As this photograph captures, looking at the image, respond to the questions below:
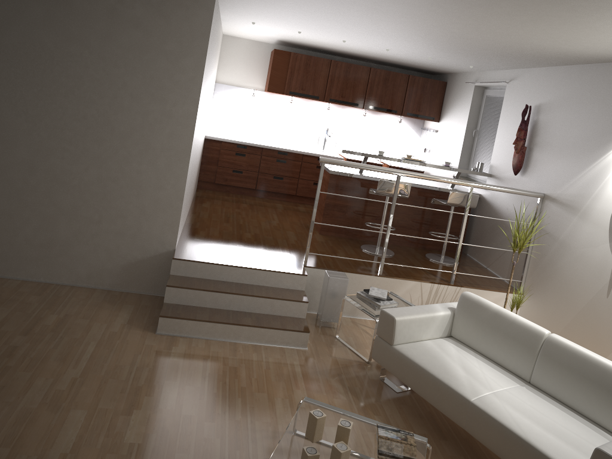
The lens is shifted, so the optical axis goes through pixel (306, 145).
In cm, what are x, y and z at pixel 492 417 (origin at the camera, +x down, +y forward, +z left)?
(158, 304, -108)

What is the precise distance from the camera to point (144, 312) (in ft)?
14.5

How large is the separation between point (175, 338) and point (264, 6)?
3022mm

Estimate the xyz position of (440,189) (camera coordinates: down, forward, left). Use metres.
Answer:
(0.53, 6.44, -1.66)

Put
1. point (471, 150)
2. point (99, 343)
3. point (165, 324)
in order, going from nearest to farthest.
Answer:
1. point (99, 343)
2. point (165, 324)
3. point (471, 150)

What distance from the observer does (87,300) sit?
4.44m

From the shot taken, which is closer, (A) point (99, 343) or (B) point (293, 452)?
(B) point (293, 452)

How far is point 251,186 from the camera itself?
7.82m

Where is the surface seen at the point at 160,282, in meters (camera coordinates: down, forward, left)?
(1.26, 4.80, 1.34)

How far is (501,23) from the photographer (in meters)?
3.86

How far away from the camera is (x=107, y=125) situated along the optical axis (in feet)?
15.1

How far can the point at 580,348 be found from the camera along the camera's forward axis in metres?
3.35

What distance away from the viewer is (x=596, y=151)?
4.64 metres

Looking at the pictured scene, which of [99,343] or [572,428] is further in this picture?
[99,343]

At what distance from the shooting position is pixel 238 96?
8.28m

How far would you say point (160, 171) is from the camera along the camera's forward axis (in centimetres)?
470

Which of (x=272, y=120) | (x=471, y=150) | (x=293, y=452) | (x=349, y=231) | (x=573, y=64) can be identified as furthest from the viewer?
(x=272, y=120)

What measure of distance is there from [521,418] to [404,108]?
5451 mm

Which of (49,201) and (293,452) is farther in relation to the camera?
(49,201)

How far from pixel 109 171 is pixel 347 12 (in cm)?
252

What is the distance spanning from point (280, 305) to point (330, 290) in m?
0.51

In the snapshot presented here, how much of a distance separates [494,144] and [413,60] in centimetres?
158

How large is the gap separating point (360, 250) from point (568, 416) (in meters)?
2.94
